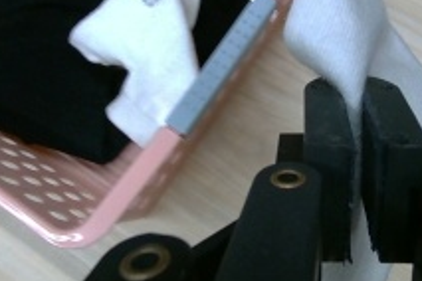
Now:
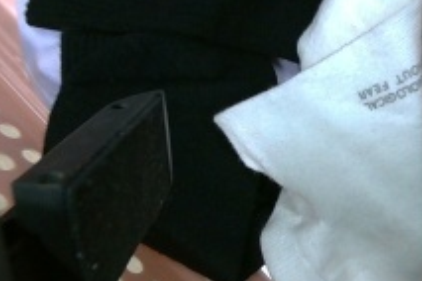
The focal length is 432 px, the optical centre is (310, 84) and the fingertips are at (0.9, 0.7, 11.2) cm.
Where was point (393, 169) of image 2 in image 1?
[166, 34]
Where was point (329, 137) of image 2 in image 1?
[129, 26]
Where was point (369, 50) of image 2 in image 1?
out of view
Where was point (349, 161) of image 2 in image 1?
[142, 36]
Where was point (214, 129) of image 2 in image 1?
[70, 49]
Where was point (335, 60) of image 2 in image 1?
out of view
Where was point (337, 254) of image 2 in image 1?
[145, 92]
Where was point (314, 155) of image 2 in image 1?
[122, 37]
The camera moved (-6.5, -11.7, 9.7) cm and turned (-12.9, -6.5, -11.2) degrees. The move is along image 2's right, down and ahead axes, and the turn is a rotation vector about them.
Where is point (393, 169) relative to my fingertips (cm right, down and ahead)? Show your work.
Same point in image 1: (166, 34)
Lens distortion: small
Without the rotation = (166, 34) rotated by (12.9, 6.5, 11.2) degrees = (234, -89)
Disparity in y = -89 - 169 = -258 px
Pixels from centre = -89 - 84 = -173 px
Depth = (focal length * move down - pixels from centre * move ahead) / disparity = (432 * (-11.7) - (-173) * 9.7) / (-258) = (-5054.4 - (-1678.1)) / (-258) = -3376.3 / (-258) = 13.1 cm
Right of the camera = (x - centre x) * depth / focal length = (393 - 310) * 13.1 / 432 = 2.5 cm
Down from the camera = (y - centre y) * depth / focal length = (169 - 84) * 13.1 / 432 = 2.6 cm
Offset = (right, down, depth) - fingertips = (2.5, 2.6, 13.1) - (0.9, 0.7, 11.2) = (1.6, 1.9, 1.9) cm
Is that point where the fingertips would close? no
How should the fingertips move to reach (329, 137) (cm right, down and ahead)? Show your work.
Same point in image 1: (129, 26)
Lens distortion: small
Without the rotation = (129, 26) rotated by (12.9, 6.5, 11.2) degrees = (199, -104)
Disparity in y = -104 - 137 = -241 px
Pixels from centre = -104 - 84 = -188 px
Depth = (focal length * move down - pixels from centre * move ahead) / disparity = (432 * (-11.7) - (-188) * 9.7) / (-241) = (-5054.4 - (-1823.6)) / (-241) = -3230.8 / (-241) = 13.4 cm
Right of the camera = (x - centre x) * depth / focal length = (329 - 310) * 13.4 / 432 = 0.6 cm
Down from the camera = (y - centre y) * depth / focal length = (137 - 84) * 13.4 / 432 = 1.6 cm
Offset = (right, down, depth) - fingertips = (0.6, 1.6, 13.4) - (0.9, 0.7, 11.2) = (-0.3, 0.9, 2.2) cm
Is that point where the fingertips would close? no
